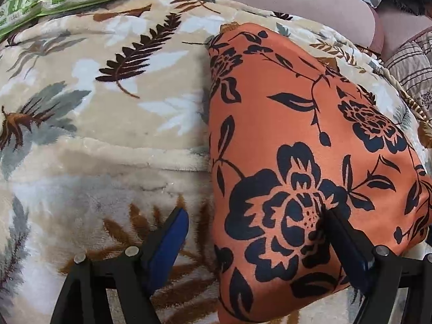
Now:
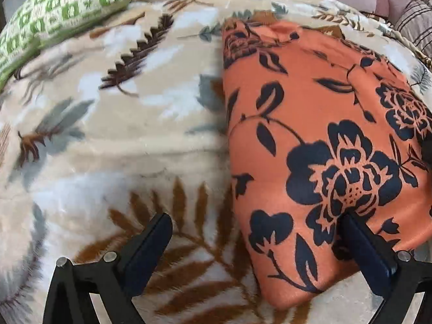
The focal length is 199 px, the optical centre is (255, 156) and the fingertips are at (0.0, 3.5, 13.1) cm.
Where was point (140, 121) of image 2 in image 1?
[140, 127]
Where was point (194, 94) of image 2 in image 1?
[197, 109]
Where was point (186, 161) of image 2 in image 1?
[186, 179]
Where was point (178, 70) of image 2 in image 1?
[181, 79]
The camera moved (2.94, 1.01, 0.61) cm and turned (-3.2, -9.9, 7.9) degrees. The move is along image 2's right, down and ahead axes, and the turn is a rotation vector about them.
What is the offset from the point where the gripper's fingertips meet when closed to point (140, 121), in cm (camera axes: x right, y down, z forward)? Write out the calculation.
In image 1: (140, 127)
Lens distortion: significant, but it mostly cancels in the depth
Corrected for the turn = (140, 127) rotated by (3.2, 9.9, -7.9) degrees = (178, 131)
Disparity in x = 178 - 140 = 38 px
Pixels from centre = 178 - 255 = -77 px
Depth = (focal length * move right - pixels from centre * move ahead) / disparity = (199 * 2.94 - (-77) * 0.61) / 38 = (585.06 - (-46.97)) / 38 = 632.03 / 38 = 16.6 cm
Right of the camera ~ -10.9 cm
Down from the camera ~ -3.4 cm
From the fingertips = (right, down, depth) - fingertips = (-10.9, -3.4, 16.6) - (0.0, 3.5, 13.1) = (-10.9, -6.9, 3.5) cm
Between the fingers? no
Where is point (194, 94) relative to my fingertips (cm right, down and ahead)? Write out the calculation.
In image 1: (197, 109)
Lens distortion: small
Corrected for the turn = (197, 109) rotated by (3.2, 9.9, -7.9) degrees = (226, 105)
Disparity in x = 226 - 194 = 32 px
Pixels from centre = 226 - 255 = -29 px
Depth = (focal length * move right - pixels from centre * move ahead) / disparity = (199 * 2.94 - (-29) * 0.61) / 32 = (585.06 - (-17.69)) / 32 = 602.75 / 32 = 18.8 cm
Right of the camera ~ -6.1 cm
Down from the camera ~ -6.3 cm
From the fingertips = (right, down, depth) - fingertips = (-6.1, -6.3, 18.8) - (0.0, 3.5, 13.1) = (-6.1, -9.8, 5.7) cm
Between the fingers? no
